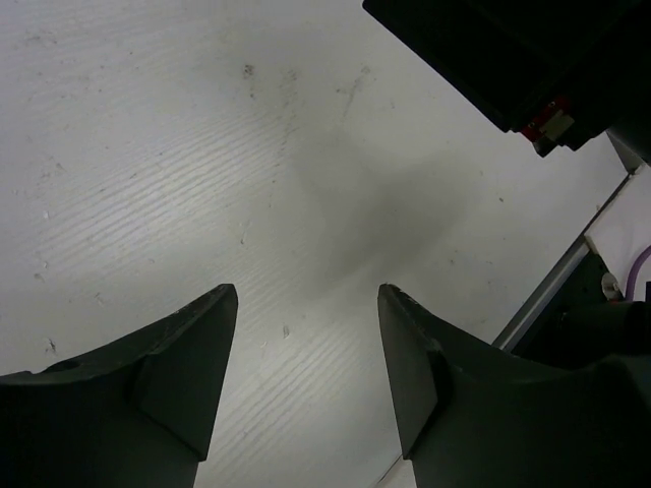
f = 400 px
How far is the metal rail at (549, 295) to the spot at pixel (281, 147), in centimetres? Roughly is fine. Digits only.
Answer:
27
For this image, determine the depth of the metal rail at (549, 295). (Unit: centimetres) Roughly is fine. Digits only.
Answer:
36
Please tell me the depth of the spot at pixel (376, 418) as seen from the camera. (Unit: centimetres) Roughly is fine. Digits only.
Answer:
26
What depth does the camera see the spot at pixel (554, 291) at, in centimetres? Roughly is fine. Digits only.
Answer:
36
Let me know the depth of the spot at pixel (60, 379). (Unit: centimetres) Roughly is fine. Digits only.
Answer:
6
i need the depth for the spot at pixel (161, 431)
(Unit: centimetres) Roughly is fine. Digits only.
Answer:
8
